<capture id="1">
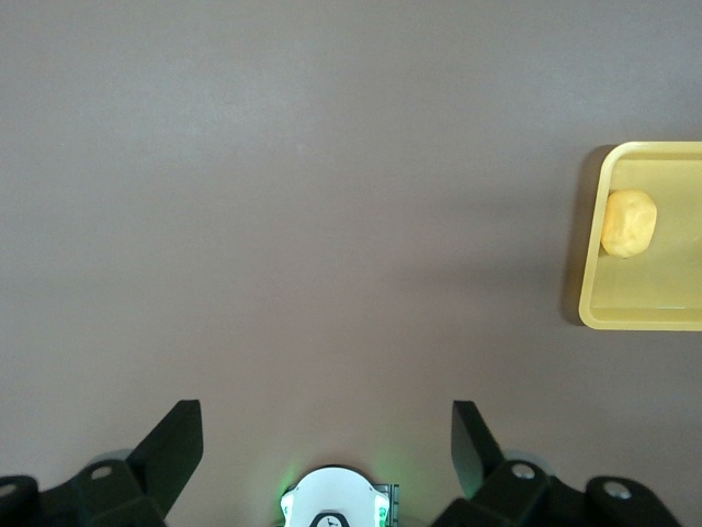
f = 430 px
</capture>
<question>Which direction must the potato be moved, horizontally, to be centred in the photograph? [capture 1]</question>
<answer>left</answer>
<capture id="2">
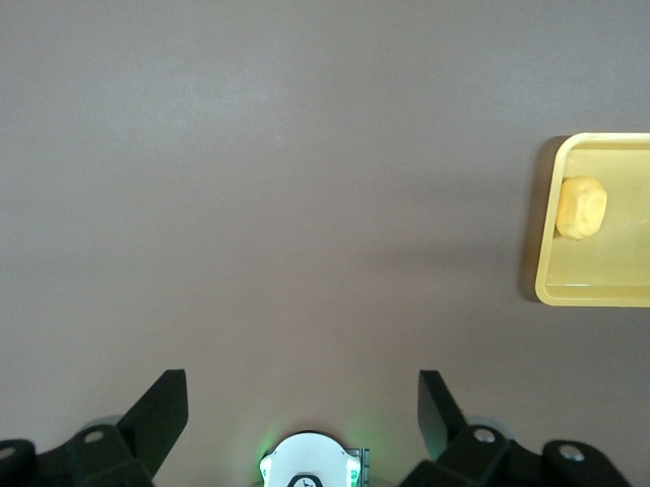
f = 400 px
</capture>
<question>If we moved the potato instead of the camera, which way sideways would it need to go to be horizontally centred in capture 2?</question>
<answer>left</answer>
